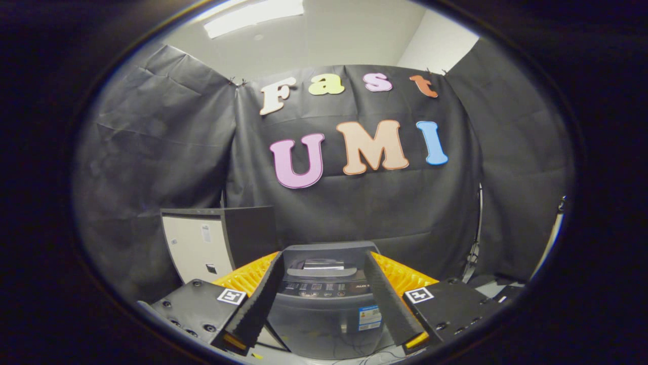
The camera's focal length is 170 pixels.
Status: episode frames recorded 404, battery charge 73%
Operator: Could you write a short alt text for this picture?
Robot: Fisheye view from a gripper facing a dark machine, with colourful letters on black fabric behind it.
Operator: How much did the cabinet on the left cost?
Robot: I can't tell what the cabinet cost from a photo.
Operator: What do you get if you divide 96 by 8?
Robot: Dividing 96 by 8 gives 12.
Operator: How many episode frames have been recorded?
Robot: 404 frames
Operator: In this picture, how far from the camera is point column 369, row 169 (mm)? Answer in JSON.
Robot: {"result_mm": 774}
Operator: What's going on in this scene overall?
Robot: A gripper with two dark fingers and yellow parts reaches toward a dark grey machine with a control panel on top. A pale-fronted cabinet stands to the left, and black fabric hangs around the area. Big colourful letters decorate the fabric, and a bright ceiling light is visible above.
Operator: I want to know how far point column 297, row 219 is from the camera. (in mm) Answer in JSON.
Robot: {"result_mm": 822}
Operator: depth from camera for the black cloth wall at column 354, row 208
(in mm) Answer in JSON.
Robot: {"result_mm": 778}
